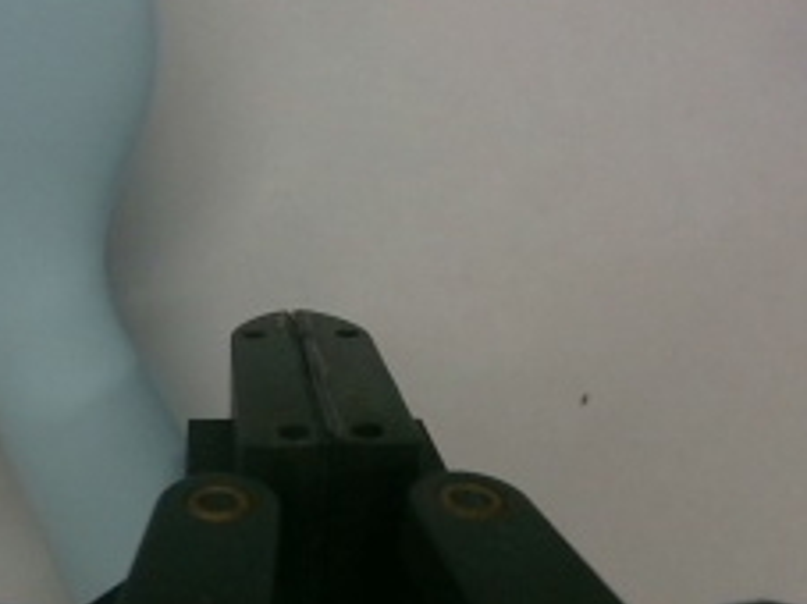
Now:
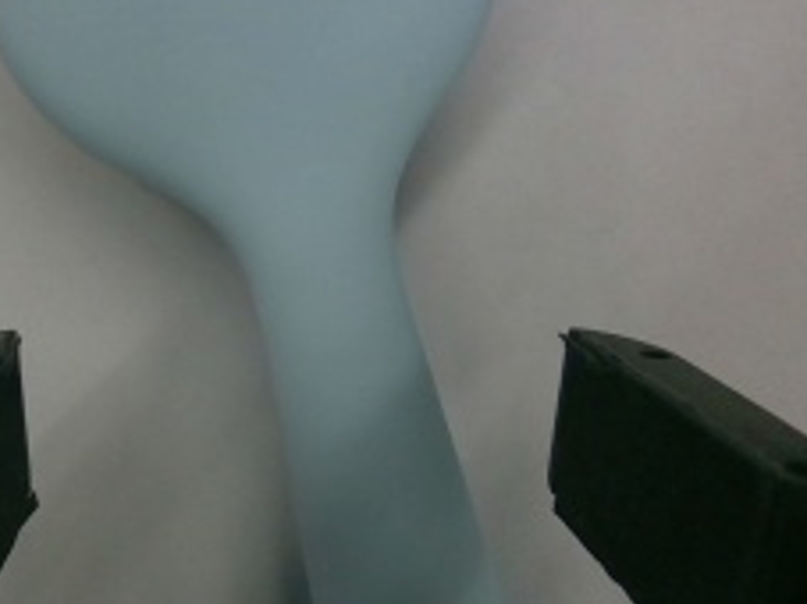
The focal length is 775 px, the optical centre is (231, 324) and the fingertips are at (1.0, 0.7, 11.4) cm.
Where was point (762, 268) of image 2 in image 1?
[476, 426]
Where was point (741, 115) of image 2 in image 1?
[463, 272]
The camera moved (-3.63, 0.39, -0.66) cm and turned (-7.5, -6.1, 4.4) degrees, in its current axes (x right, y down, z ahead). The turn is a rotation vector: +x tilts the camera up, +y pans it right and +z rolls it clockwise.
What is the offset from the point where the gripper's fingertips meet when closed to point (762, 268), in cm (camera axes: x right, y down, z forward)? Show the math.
In image 1: (476, 426)
Lens distortion: small
Corrected for the turn = (476, 426) rotated by (7.5, 6.1, -4.4) degrees = (572, 303)
Shift in x = 572 - 762 = -190 px
Pixels from centre = 572 - 231 = 341 px
Depth = (focal length · move right - pixels from centre · move ahead) / shift = (775 · (-3.63) - 341 · (-0.66)) / (-190) = (-2813.25 - (-225.06)) / (-190) = -2588.19 / (-190) = 13.6 cm
Right of the camera = (x - centre x) · depth / focal length = (762 - 231) · 13.6 / 775 = 9.3 cm
Down from the camera = (y - centre y) · depth / focal length = (268 - 324) · 13.6 / 775 = -1.0 cm
Offset = (right, down, depth) - fingertips = (9.3, -1.0, 13.6) - (1.0, 0.7, 11.4) = (8.3, -1.7, 2.2) cm
Between the fingers? no
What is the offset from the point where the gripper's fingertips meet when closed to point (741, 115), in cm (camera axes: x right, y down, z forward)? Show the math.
In image 1: (463, 272)
Lens distortion: small
Corrected for the turn = (463, 272) rotated by (7.5, 6.1, -4.4) degrees = (553, 142)
Shift in x = 553 - 741 = -188 px
Pixels from centre = 553 - 231 = 322 px
Depth = (focal length · move right - pixels from centre · move ahead) / shift = (775 · (-3.63) - 322 · (-0.66)) / (-188) = (-2813.25 - (-212.52)) / (-188) = -2600.73 / (-188) = 13.8 cm
Right of the camera = (x - centre x) · depth / focal length = (741 - 231) · 13.8 / 775 = 9.1 cm
Down from the camera = (y - centre y) · depth / focal length = (115 - 324) · 13.8 / 775 = -3.7 cm
Offset = (right, down, depth) - fingertips = (9.1, -3.7, 13.8) - (1.0, 0.7, 11.4) = (8.1, -4.4, 2.4) cm
Between the fingers? no
